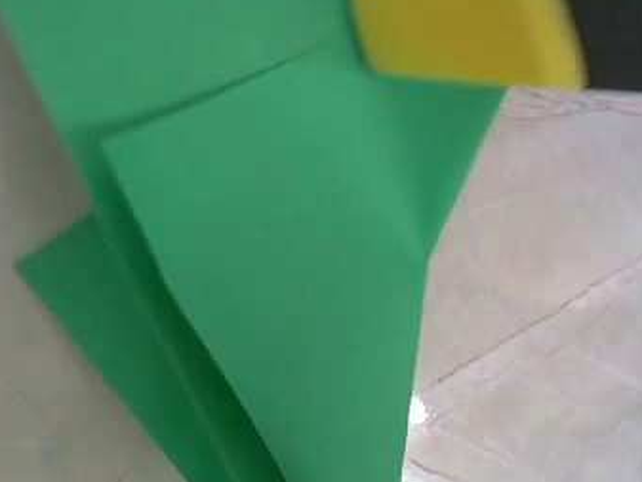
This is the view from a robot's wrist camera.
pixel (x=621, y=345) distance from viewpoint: 7.8 in
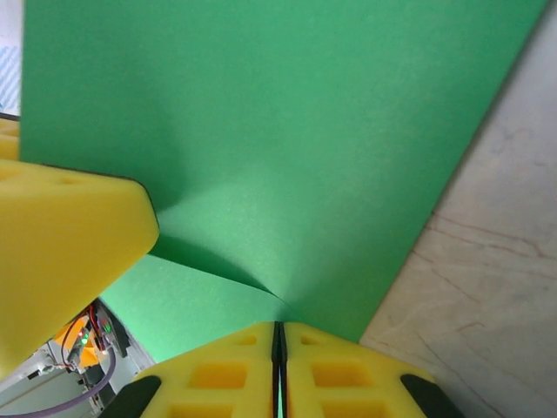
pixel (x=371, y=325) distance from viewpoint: 2.8 in
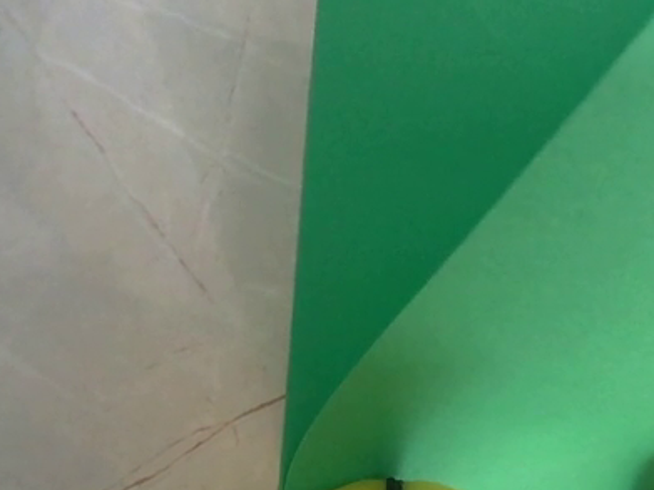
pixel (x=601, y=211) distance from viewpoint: 4.0 in
